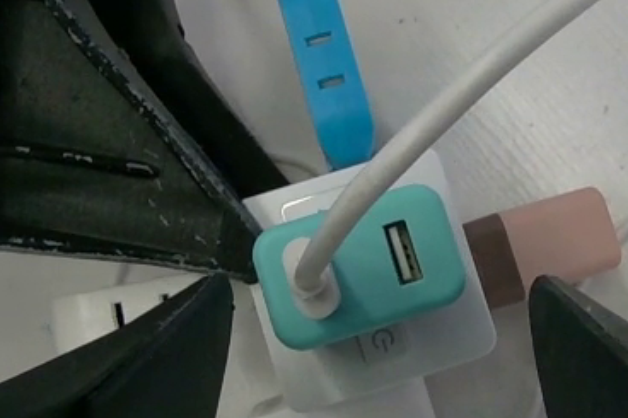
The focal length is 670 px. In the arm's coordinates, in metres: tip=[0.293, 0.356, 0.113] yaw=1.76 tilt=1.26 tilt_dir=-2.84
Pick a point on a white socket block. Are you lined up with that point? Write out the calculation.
White socket block: at (374, 362)
Where the gripper would land if lowered straight down: (379, 292)
Gap right in the image ≈ -0.007 m
Gap up in the image ≈ -0.013 m
Image right, in the arm's axes = (cos(yaw), sin(yaw)) = (cos(1.76), sin(1.76)) = (-0.188, 0.982)
Image up, in the arm's axes = (-sin(yaw), cos(yaw)) = (-0.982, -0.188)
Move = gap right × image right + gap up × image up = -0.007 × (-0.188, 0.982) + (-0.013) × (-0.982, -0.188) = (0.014, -0.004) m
New position = tip + move = (0.293, 0.356) + (0.014, -0.004) = (0.307, 0.352) m
Length of the move = √(0.014² + (-0.004)²) = 0.015 m
Lined up (within 0.02 m)? 0.015 < 0.02, so yes
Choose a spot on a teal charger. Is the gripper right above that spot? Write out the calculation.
Teal charger: at (400, 270)
Where the gripper would land if lowered straight down: (379, 292)
Gap right in the image ≈ 0.013 m
Gap up in the image ≈ -0.003 m
Image right, in the arm's axes = (cos(yaw), sin(yaw)) = (cos(1.76), sin(1.76)) = (-0.188, 0.982)
Image up, in the arm's axes = (-sin(yaw), cos(yaw)) = (-0.982, -0.188)
Move = gap right × image right + gap up × image up = 0.013 × (-0.188, 0.982) + (-0.003) × (-0.982, -0.188) = (0.001, 0.013) m
New position = tip + move = (0.293, 0.356) + (0.001, 0.013) = (0.294, 0.369) m
Length of the move = √(0.001² + 0.013²) = 0.013 m
Lined up (within 0.02 m)? 0.013 < 0.02, so yes
